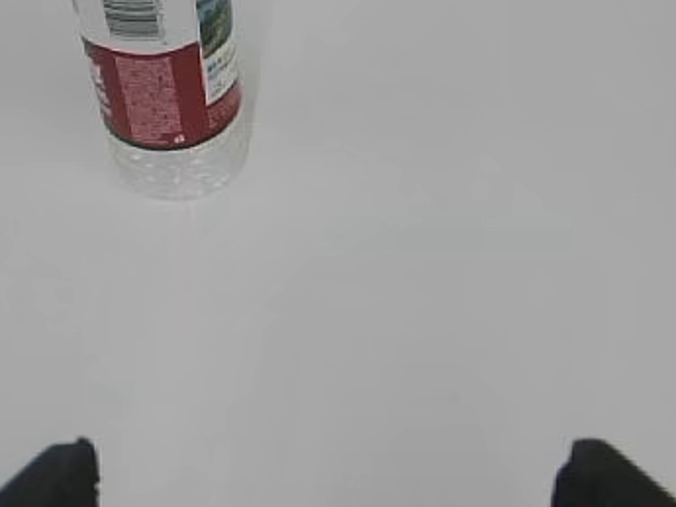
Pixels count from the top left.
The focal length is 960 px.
Prompt: Tell me how far into the scene the bottle at (151, 26) sits, measured from the camera. (in millimetres)
Response: 363 mm

Prompt: Work out how far the point at (161, 500) is from the camera's viewpoint. (in millimetres)
Response: 340 mm

Prompt: Need depth of the point at (124, 34) from the camera. (in millimetres)
Response: 366 mm

Prompt: Along the viewing direction, how far away is the point at (241, 445) in millimetres?
Response: 355 mm

Prompt: Say the depth of the point at (510, 94). (in millimetres)
Response: 489 mm

Prompt: How far off is the point at (169, 327) from whoever took this picture in millimetres?
Response: 389 mm

